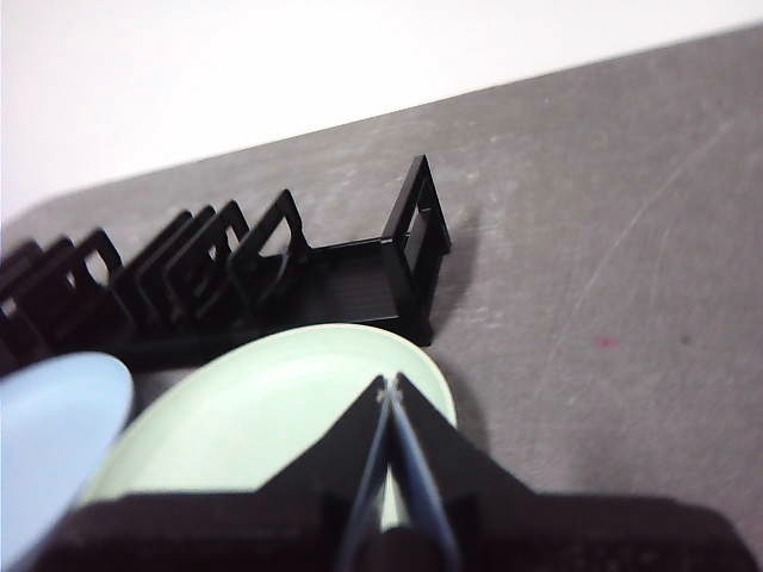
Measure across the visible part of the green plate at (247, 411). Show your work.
Actual size ≈ 19.1 cm
Edge pixels: (104, 465), (428, 358)
Size in the image = sqrt((428 - 104)^2 + (465 - 358)^2) = 341 px
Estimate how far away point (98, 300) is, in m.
0.488
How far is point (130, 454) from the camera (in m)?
0.310
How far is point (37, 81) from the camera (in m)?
0.876
